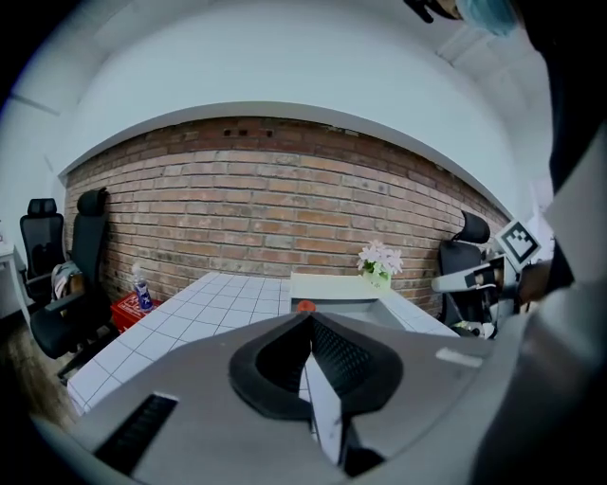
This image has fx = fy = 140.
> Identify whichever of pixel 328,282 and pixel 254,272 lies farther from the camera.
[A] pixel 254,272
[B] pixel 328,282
[A]
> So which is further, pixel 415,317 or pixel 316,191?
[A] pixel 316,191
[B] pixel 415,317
[A]
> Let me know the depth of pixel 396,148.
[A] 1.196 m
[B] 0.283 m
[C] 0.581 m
[C]
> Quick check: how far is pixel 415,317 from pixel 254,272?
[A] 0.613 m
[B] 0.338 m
[A]
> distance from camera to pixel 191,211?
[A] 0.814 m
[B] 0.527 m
[B]
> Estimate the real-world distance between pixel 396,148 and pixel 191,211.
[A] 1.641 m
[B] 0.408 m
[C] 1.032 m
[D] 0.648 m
[C]
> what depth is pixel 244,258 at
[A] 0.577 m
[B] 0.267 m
[A]
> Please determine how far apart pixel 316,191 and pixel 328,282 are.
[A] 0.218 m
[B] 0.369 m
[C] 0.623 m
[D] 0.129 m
[B]
